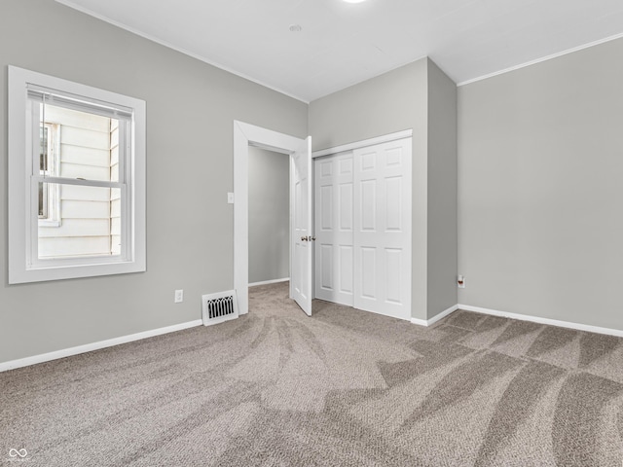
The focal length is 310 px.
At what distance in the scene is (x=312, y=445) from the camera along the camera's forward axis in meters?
1.45

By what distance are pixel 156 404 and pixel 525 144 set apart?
401 cm

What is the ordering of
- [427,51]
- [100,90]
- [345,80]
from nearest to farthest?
[100,90], [427,51], [345,80]

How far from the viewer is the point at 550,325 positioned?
3193 mm

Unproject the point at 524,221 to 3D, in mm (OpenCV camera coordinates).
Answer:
(2276, -130, 3361)

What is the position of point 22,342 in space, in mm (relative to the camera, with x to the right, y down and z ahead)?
(-2056, 780, 2238)

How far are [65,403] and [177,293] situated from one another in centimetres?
130

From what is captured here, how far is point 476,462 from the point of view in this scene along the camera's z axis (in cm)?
135

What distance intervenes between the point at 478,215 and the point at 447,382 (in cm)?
228

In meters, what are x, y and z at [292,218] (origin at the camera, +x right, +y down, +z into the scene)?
(-0.26, -0.21, 4.28)

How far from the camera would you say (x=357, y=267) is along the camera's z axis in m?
3.85

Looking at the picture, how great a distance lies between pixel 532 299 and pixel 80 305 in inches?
168

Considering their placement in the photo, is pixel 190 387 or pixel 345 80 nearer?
pixel 190 387

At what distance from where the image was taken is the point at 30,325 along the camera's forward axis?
2266mm

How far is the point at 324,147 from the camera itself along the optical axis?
415 cm

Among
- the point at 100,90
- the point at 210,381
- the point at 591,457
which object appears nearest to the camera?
the point at 591,457

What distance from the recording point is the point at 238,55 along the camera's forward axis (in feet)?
10.4

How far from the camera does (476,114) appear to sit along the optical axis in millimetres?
3656

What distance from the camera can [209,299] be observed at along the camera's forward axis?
324cm

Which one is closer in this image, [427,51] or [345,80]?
[427,51]

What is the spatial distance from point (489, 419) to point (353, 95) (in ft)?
11.3

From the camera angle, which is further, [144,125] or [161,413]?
[144,125]

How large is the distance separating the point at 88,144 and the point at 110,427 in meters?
2.21
